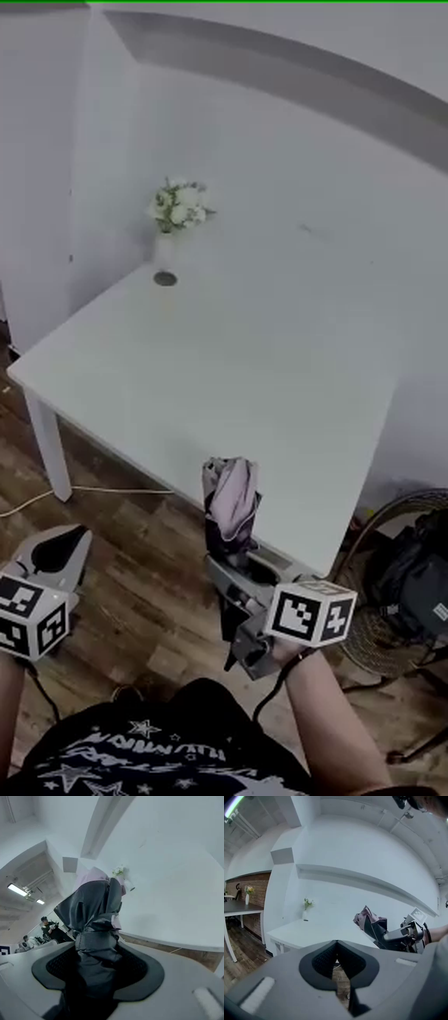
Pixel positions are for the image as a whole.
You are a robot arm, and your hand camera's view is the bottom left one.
Along the viewing direction, how far away is the umbrella near column 93, row 912 in centimeters? Tell me briefly.
Approximately 9.4 centimetres.

Depth estimate for point column 153, row 842, please. Measure in centimeters. Tell me briefly.
Roughly 47.2 centimetres from the viewpoint.

Give me the range from the camera to point column 22, row 898. Measure in centimeters. Answer in a sentence.
That's 265.8 centimetres.

Need depth of point column 80, row 867 from the camera. Measure in centimeters. Answer in a sentence.
Point column 80, row 867 sits about 99.0 centimetres away.

How far is point column 58, row 876 from me, looking through this camera in centimeters? Tell me briefly.
Approximately 244.8 centimetres.

distance camera point column 132, row 931
Measure in centimeters. Tell me briefly.
34.0 centimetres, roughly.

With point column 160, row 876 as zero, what's the depth of point column 59, row 898 in centimeters? Tell me briefly.
405.6 centimetres more distance.

